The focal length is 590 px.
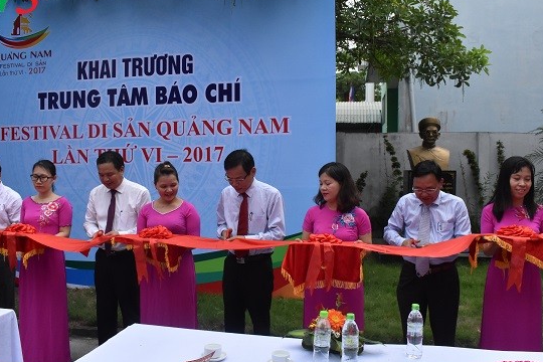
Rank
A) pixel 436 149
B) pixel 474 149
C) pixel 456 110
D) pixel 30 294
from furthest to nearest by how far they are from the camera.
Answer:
pixel 456 110
pixel 474 149
pixel 436 149
pixel 30 294

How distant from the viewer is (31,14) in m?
6.56

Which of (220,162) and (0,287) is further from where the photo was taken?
(220,162)

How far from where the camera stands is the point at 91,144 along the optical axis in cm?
640

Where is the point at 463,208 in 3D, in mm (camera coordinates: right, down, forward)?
(1205, 174, 3730)

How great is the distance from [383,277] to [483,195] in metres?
2.89

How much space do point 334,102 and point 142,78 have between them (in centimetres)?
211

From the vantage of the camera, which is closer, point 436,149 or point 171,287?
point 171,287

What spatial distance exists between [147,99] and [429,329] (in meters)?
3.62

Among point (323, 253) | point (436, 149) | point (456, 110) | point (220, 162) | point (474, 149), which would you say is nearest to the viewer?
point (323, 253)

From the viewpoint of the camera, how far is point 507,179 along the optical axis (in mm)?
3634

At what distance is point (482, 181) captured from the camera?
919 cm

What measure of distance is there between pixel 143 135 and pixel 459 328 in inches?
144

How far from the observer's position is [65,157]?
6.49 metres

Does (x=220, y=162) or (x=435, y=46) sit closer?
(x=220, y=162)

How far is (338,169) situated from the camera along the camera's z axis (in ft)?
12.5

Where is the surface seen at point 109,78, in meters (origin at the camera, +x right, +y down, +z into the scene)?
(-1.77, -1.11, 6.33)

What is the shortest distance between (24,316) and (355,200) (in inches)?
102

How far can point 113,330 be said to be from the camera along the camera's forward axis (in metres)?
4.28

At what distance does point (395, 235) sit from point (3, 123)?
16.2ft

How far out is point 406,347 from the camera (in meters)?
2.74

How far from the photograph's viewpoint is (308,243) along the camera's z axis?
362 centimetres

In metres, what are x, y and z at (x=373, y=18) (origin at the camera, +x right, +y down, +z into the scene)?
(1.22, -1.95, 7.08)
